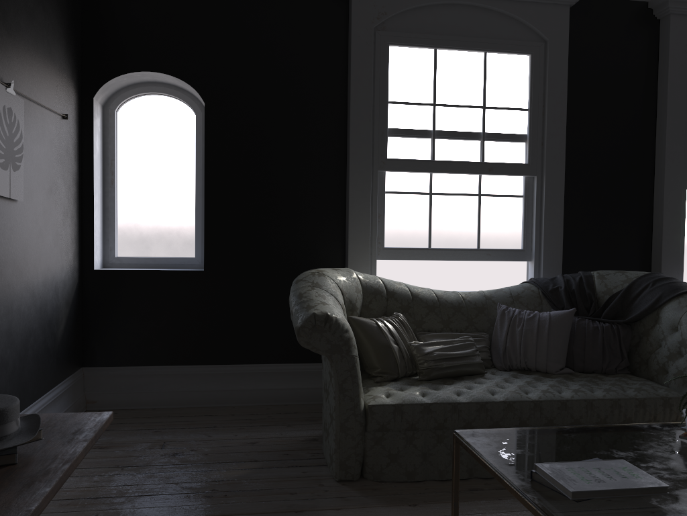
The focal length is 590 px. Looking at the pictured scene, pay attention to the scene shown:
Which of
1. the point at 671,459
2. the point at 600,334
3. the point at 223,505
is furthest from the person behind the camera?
the point at 600,334

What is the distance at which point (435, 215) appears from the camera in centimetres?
496

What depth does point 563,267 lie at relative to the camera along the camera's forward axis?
17.0 feet

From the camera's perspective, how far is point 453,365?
378 cm

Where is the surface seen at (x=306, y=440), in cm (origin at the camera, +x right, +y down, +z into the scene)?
(-25, 113, 395)

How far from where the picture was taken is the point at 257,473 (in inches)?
133

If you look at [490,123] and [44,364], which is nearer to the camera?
[44,364]

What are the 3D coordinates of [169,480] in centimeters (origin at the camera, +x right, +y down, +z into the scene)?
(-95, 115, 325)

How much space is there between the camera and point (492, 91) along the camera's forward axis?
4936mm

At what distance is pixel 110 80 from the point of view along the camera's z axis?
179 inches

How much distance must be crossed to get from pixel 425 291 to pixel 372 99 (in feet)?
5.21

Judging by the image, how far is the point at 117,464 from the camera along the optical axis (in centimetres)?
347

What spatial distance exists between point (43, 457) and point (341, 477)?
6.35 ft

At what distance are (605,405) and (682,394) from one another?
1.76ft

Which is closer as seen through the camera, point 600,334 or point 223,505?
point 223,505

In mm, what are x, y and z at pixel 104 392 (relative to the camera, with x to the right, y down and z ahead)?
(-1848, 950, 4608)

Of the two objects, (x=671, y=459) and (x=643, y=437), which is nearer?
(x=671, y=459)

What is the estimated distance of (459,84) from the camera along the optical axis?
16.0 ft

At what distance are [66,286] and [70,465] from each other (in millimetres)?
2930

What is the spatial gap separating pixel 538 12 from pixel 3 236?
4.30 metres

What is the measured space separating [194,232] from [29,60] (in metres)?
1.89

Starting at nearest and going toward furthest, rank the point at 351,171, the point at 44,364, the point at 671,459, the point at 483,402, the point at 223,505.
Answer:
the point at 671,459
the point at 223,505
the point at 483,402
the point at 44,364
the point at 351,171

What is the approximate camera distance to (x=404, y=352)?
12.6ft
